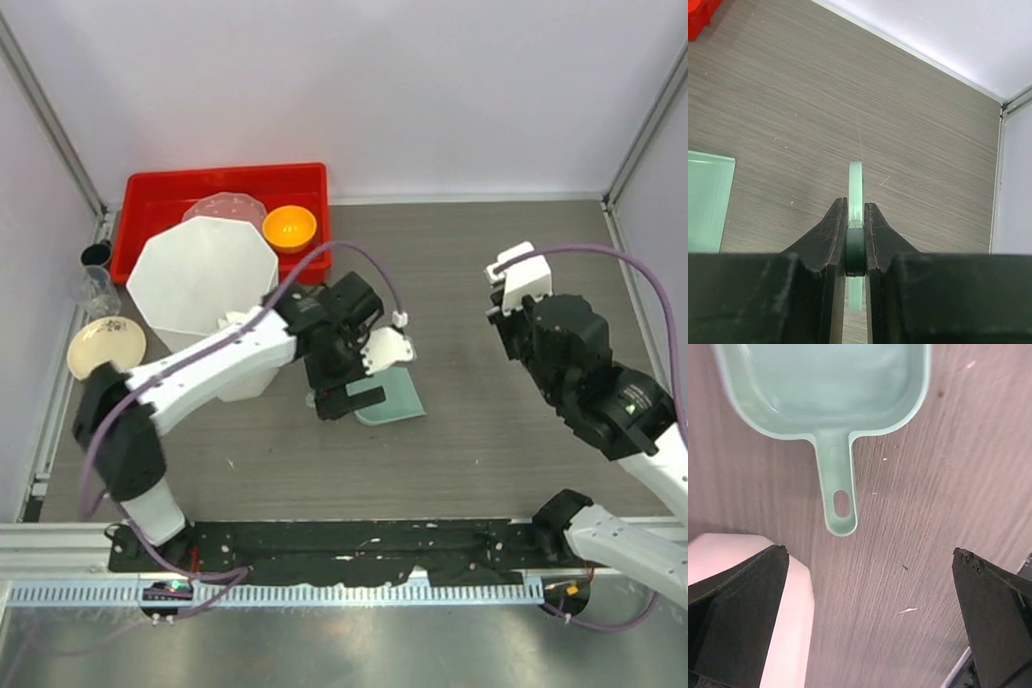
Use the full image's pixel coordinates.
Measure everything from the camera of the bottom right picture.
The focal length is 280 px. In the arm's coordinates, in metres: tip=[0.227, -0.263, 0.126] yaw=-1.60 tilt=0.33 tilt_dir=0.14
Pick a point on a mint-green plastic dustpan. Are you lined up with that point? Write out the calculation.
Mint-green plastic dustpan: at (833, 387)
Going straight down, the gripper lands at: (879, 469)
Offset right in the picture ~ -0.035 m
Offset up in the picture ~ 0.067 m
Picture right, in the arm's axes = (cos(yaw), sin(yaw)) = (cos(-1.60), sin(-1.60)) = (-0.029, -1.000)
Picture up, in the arm's axes = (-sin(yaw), cos(yaw)) = (1.000, -0.029)
Move = offset right * picture right + offset up * picture up = -0.035 * (-0.029, -1.000) + 0.067 * (1.000, -0.029) = (0.068, 0.033) m
Goal = tip + move = (0.227, -0.263) + (0.068, 0.033) = (0.295, -0.230) m
Distance to move = sqrt(0.068**2 + 0.033**2) = 0.076 m
Lined up (within 0.02 m)? 0.076 >= 0.02, so no
